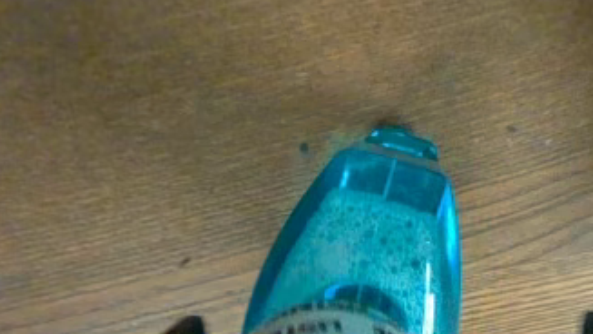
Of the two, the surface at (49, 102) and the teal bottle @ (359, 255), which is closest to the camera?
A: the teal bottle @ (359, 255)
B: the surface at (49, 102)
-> A
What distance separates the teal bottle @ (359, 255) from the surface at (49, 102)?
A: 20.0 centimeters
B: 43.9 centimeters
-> A
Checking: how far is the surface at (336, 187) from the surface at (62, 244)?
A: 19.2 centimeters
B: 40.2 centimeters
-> A
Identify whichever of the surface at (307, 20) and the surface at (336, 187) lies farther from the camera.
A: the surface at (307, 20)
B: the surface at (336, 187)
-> A
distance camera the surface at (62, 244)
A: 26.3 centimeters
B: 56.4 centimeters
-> A
